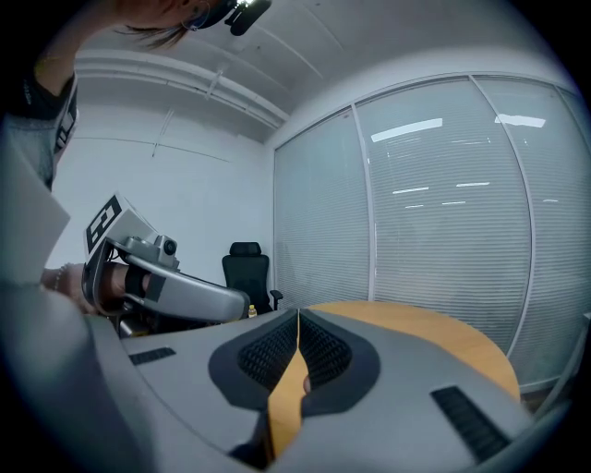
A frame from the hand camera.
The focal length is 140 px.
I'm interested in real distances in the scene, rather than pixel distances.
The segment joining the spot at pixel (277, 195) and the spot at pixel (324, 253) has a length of 91.4 cm.
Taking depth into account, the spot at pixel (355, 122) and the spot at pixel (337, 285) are 140.5 cm apart.
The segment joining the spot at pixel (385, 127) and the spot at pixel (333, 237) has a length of 98.0 cm.
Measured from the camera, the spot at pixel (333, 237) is 111.7 cm away.
